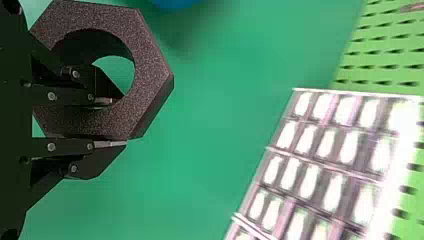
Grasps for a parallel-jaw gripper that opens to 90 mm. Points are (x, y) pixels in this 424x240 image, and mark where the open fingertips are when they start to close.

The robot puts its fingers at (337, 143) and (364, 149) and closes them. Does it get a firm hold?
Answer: Yes

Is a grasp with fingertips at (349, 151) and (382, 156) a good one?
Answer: No

